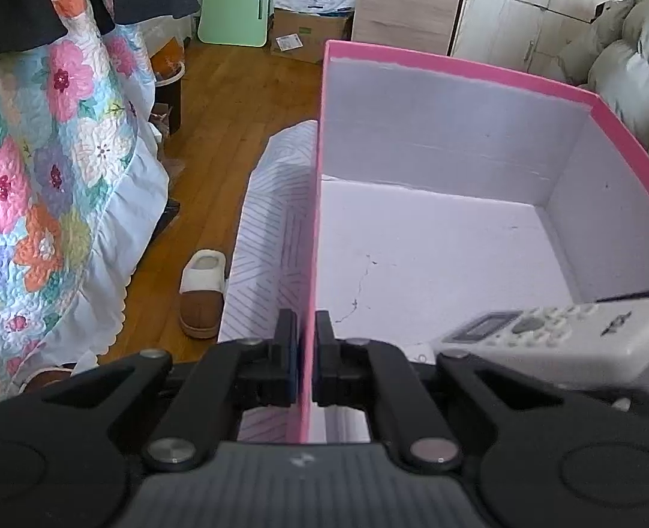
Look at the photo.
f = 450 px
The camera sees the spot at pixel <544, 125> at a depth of 11.2 in.
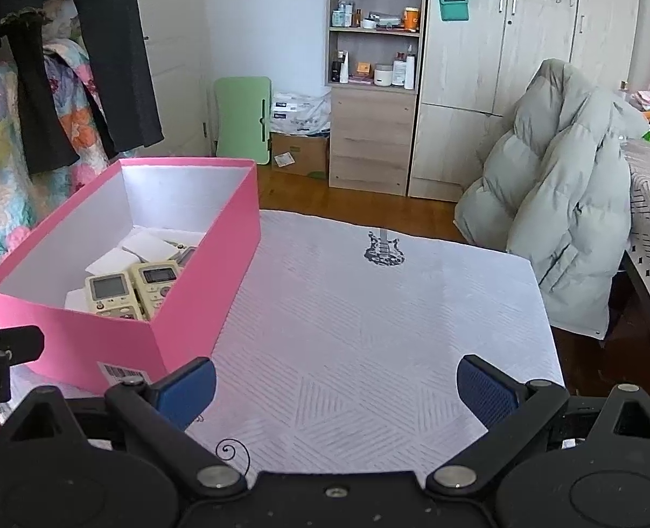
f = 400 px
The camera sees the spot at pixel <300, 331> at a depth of 15.5 in.
